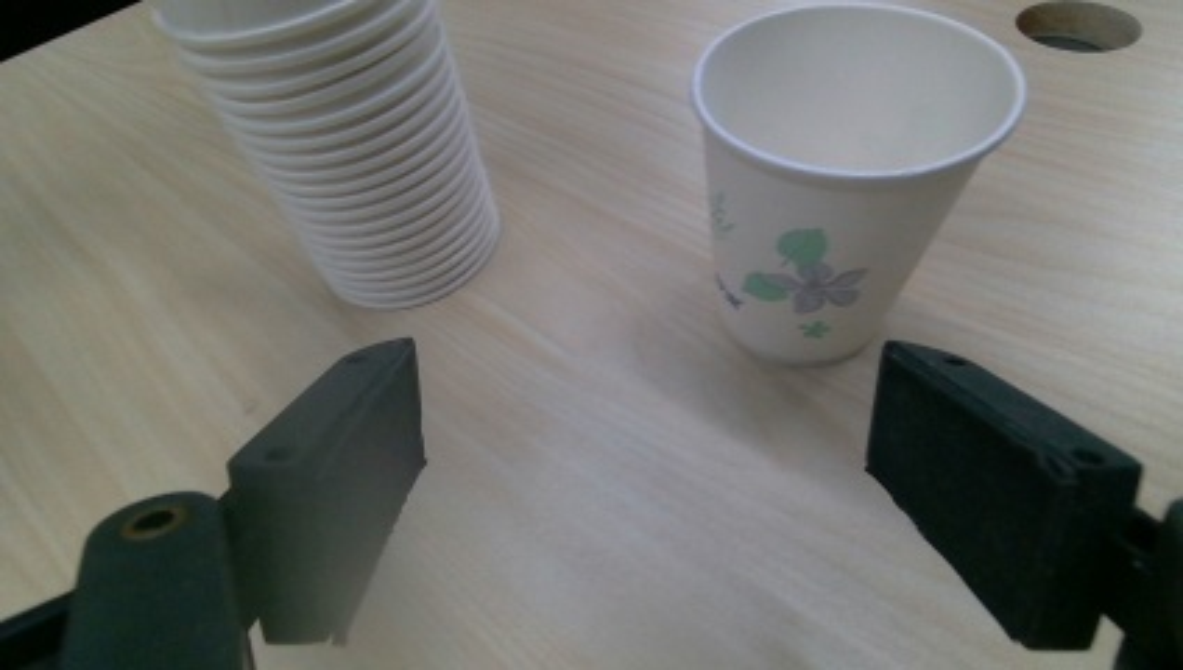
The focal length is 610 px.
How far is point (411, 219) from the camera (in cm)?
19.5
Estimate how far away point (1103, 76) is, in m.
0.257
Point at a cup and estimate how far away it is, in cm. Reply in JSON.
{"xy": [860, 99], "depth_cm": 17.2}
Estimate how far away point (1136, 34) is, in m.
0.273
